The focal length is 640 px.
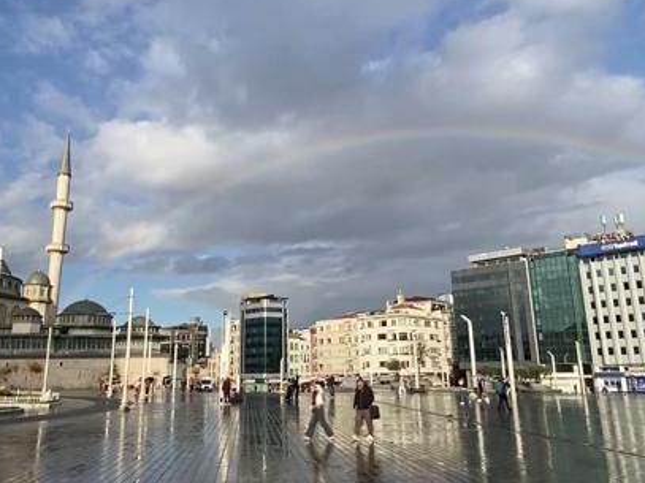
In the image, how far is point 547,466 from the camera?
13161 mm

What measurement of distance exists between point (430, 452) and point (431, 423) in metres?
9.21

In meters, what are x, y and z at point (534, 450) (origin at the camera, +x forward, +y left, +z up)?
(15.77, -5.04, -4.99)

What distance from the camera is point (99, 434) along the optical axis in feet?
67.4

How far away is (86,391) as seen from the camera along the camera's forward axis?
246 feet

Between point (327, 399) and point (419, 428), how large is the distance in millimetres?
24547

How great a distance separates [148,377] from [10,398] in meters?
20.8

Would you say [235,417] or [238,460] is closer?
[238,460]

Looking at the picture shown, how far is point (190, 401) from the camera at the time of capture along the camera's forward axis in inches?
1780

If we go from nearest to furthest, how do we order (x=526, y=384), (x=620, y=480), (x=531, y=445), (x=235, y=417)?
1. (x=620, y=480)
2. (x=531, y=445)
3. (x=235, y=417)
4. (x=526, y=384)

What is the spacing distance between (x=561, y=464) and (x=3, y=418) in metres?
24.2

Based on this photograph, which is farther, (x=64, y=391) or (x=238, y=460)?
(x=64, y=391)

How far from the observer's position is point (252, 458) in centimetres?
1438

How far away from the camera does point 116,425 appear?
24.5m

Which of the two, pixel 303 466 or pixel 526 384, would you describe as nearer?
pixel 303 466

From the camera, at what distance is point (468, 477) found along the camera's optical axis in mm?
11556

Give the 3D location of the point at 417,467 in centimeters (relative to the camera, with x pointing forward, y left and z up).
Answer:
(1272, -182, -439)

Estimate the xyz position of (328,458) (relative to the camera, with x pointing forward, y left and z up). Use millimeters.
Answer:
(14304, -113, -4766)

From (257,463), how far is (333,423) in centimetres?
1169

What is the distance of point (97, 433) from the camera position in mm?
21122

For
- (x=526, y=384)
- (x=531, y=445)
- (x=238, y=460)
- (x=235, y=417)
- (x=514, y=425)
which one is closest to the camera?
(x=238, y=460)

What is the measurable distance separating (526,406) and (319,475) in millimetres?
28562

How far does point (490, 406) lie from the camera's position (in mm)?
36184
